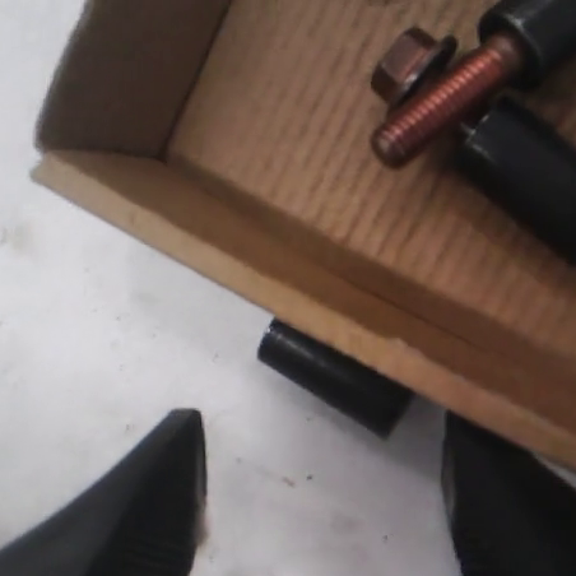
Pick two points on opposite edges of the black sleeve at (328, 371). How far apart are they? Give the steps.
Physical size: about 3.4 cm
Edge pixels: (265, 331), (401, 417)
Apparent size = sqrt((401 - 265)^2 + (417 - 331)^2) = 161 px
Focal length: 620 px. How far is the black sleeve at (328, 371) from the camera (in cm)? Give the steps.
Depth = focal length * physical size / apparent size = 620 * 3.4 / 161 = 13.1 cm
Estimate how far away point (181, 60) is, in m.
0.142
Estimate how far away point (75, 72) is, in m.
0.119
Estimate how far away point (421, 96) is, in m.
0.120
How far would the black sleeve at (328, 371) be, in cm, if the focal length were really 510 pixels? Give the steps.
Depth = focal length * physical size / apparent size = 510 * 3.4 / 161 = 10.8 cm
